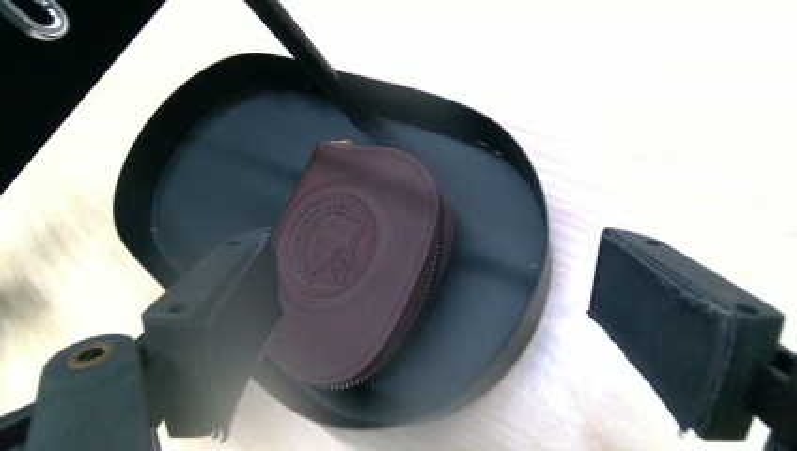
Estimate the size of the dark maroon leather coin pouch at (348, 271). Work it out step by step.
True size ≈ 10.4 cm
Opposite edges: (296, 376), (407, 154)
Size in the image = √((407 − 296)² + (376 − 154)²) = 248 px
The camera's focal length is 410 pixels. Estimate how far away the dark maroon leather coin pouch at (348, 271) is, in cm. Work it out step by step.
Distance from the camera = focal length × true size ÷ size in the image = 410 × 10.4 ÷ 248 = 17.2 cm
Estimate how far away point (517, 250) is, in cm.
17.7
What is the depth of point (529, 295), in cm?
16.8
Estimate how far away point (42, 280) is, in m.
0.316
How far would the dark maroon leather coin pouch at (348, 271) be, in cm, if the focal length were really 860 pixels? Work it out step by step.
Distance from the camera = focal length × true size ÷ size in the image = 860 × 10.4 ÷ 248 = 36.1 cm
